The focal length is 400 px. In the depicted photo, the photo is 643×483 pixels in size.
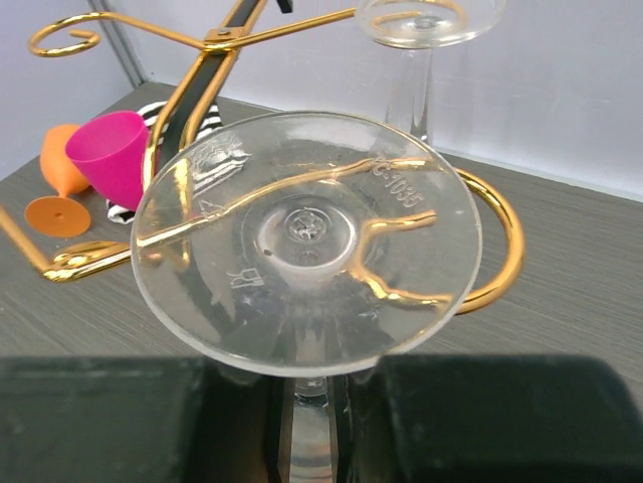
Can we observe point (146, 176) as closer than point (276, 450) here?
No

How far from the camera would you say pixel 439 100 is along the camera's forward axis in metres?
0.53

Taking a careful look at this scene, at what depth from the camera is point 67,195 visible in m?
0.56

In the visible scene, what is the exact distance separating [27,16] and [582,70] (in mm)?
845

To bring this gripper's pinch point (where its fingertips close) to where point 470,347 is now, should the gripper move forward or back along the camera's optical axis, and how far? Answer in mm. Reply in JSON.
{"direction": "forward", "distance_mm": 223}

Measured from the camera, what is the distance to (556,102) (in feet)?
1.49

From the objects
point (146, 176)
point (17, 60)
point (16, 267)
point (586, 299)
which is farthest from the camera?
point (17, 60)

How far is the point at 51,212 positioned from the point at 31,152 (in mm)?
321

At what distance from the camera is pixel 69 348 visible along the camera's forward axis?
43.6 cm

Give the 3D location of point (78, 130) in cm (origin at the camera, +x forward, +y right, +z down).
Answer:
(40.9, -24.8, -12.1)

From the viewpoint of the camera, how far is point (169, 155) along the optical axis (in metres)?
0.16

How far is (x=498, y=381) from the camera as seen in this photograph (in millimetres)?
33

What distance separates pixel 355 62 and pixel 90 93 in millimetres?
569

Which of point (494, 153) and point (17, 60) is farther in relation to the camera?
point (17, 60)

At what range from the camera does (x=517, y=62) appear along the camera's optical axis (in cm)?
44.8

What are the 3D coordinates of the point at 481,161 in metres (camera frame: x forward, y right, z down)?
(0.540, 0.228, -0.116)

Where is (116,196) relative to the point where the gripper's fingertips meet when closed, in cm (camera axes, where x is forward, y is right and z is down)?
(26.4, -20.8, -7.0)

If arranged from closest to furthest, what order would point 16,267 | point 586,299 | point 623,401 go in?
point 623,401 < point 586,299 < point 16,267

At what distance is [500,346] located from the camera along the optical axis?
36.9 cm

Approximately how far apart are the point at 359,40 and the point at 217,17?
25.7 cm

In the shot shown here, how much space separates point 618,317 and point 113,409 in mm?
457

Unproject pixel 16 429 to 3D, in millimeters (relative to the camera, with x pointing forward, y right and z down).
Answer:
(31, -23, 14)

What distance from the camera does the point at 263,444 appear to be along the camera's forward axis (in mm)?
63

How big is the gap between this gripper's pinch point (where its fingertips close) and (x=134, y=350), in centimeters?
34.7

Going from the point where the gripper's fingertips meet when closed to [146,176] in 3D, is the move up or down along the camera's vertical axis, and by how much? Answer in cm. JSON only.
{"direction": "up", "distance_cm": 4.6}

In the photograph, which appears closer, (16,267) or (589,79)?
(589,79)

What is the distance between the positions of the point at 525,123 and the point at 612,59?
107 millimetres
